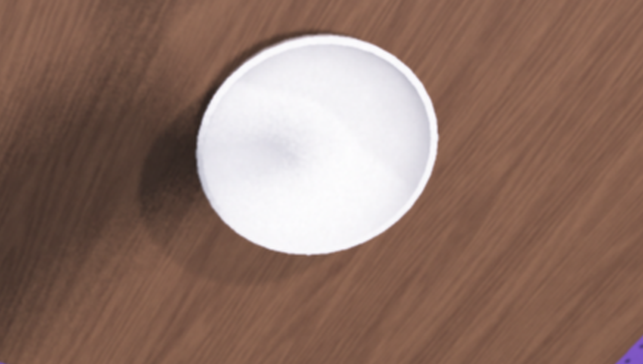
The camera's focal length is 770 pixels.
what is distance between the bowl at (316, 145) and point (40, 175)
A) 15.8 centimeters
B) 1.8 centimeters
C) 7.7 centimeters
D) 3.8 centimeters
A
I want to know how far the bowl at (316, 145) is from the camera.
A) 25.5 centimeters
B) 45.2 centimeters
B
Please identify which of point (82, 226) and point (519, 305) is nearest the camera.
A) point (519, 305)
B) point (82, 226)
B
